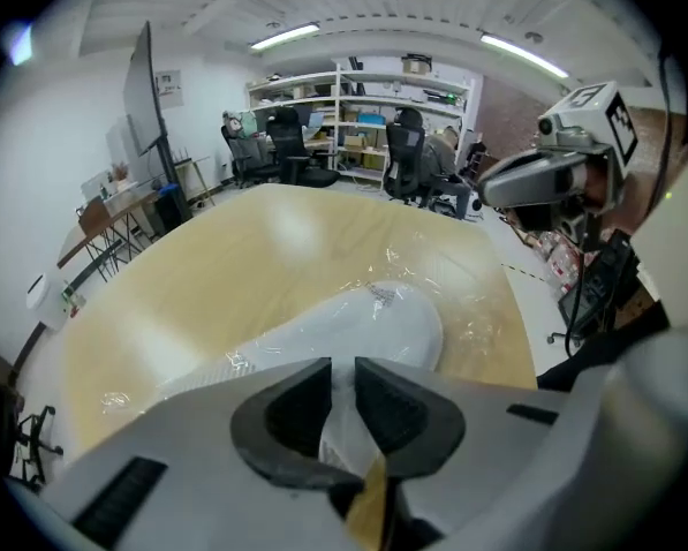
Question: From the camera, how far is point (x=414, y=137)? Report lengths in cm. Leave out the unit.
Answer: 119.7

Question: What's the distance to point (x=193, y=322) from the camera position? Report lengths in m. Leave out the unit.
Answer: 0.140

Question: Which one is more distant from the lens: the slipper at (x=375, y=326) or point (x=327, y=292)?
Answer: point (x=327, y=292)

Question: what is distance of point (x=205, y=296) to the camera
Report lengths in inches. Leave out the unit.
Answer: 6.5

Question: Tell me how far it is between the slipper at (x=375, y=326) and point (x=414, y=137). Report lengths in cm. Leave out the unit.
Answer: 172.0

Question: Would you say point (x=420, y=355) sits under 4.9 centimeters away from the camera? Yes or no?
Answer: No

